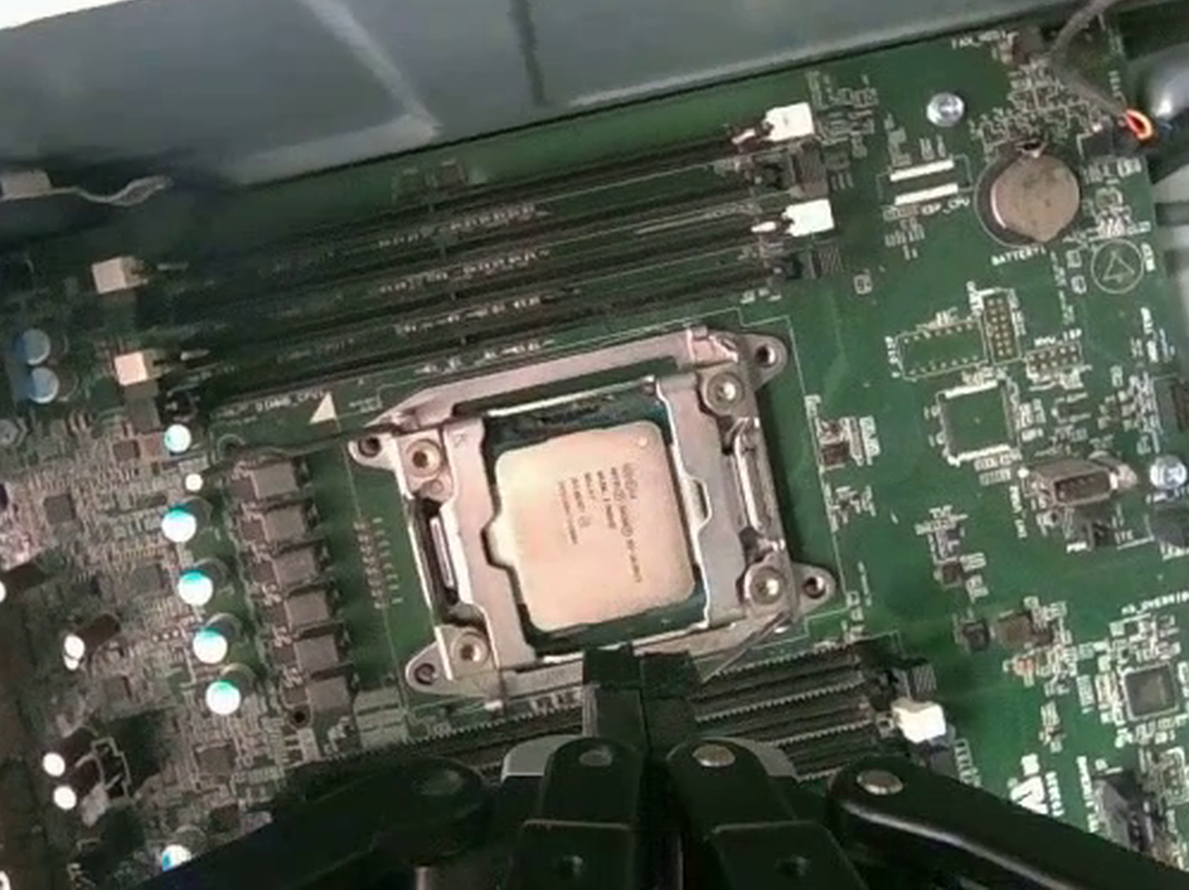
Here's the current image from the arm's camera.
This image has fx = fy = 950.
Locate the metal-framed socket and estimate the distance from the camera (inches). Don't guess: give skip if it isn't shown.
738,390, 8.5 inches
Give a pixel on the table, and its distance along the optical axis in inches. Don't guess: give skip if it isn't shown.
skip
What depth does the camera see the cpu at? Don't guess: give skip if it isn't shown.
8.5 inches
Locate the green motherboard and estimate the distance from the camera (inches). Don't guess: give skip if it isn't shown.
989,390, 8.8 inches
